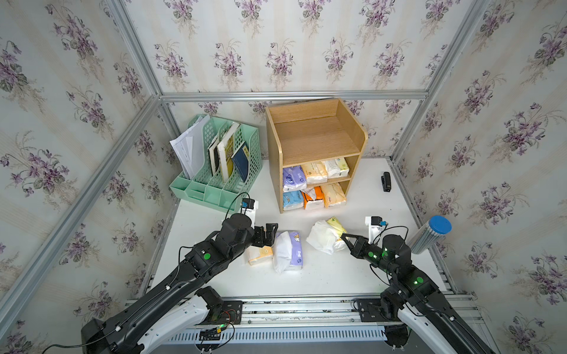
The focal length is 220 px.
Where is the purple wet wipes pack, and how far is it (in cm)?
(294, 178), 85.3 cm
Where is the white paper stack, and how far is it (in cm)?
(189, 147), 93.1 cm
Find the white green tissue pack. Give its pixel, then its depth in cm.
(336, 168), 88.7 cm
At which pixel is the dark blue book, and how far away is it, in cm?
(241, 158), 103.0 cm
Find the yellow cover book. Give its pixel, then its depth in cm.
(226, 147), 91.6 cm
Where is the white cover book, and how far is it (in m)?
(213, 149), 0.974 m
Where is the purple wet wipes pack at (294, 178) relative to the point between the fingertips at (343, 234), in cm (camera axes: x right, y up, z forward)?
-17.2, 20.3, 7.7
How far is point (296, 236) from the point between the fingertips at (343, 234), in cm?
19.1
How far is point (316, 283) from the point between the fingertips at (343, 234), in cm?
21.9
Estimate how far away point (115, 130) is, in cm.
73.9
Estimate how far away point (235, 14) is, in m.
0.758
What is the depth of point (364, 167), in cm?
122.7
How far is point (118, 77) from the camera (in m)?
0.751
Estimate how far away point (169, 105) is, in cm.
100.4
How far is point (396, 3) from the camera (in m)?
0.741
